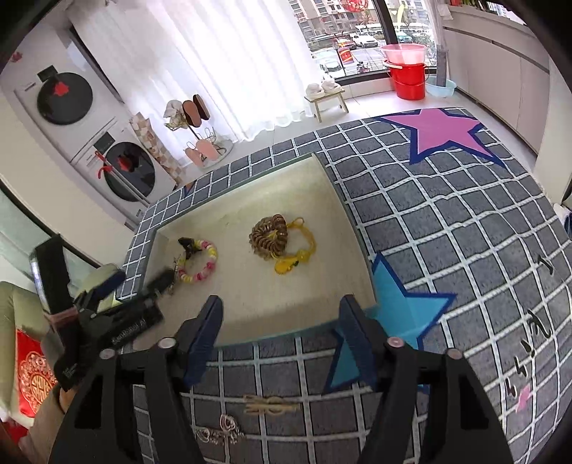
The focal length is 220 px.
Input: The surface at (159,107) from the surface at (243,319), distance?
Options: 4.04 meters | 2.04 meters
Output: 2.04 meters
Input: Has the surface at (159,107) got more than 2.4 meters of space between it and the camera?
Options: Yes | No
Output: No
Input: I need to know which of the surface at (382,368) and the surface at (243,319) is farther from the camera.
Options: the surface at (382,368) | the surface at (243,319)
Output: the surface at (243,319)
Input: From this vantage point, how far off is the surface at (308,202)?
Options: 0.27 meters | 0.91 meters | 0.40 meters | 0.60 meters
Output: 0.27 meters
